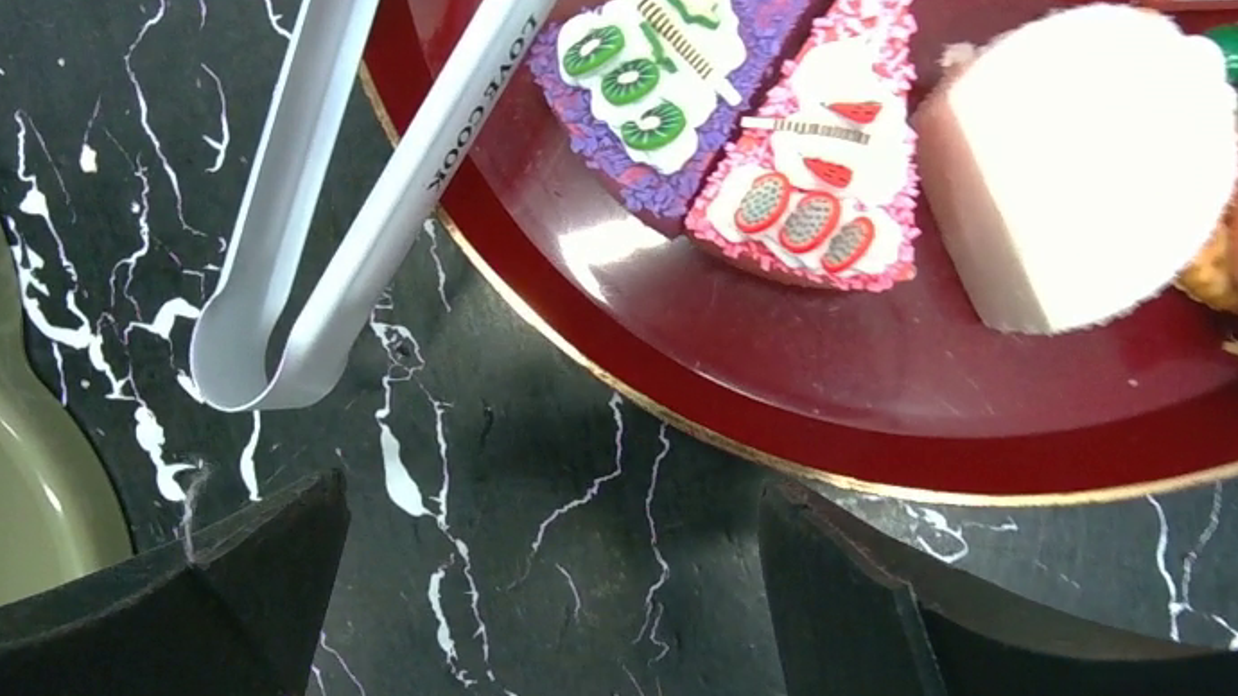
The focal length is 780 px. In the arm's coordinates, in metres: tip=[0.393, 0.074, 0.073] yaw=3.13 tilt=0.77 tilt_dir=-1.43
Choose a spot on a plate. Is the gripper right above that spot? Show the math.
Plate: at (862, 388)
Where the gripper would land: (586, 442)
Offset right in the picture ≈ 0.069 m
Offset up in the picture ≈ 0.015 m
Picture right, in the arm's axes = (cos(yaw), sin(yaw)) = (cos(3.13), sin(3.13)) = (-1.000, 0.012)
Picture up, in the arm's axes = (-sin(yaw), cos(yaw)) = (-0.012, -1.000)
Move = offset right * picture right + offset up * picture up = 0.069 * (-1.000, 0.012) + 0.015 * (-0.012, -1.000) = (-0.069, -0.014) m
Target = tip + move = (0.393, 0.074) + (-0.069, -0.014) = (0.324, 0.060) m
Length of the move = sqrt((-0.069)^2 + (-0.014)^2) = 0.070 m
Lined up (within 0.02 m)? 0.070 >= 0.02, so no
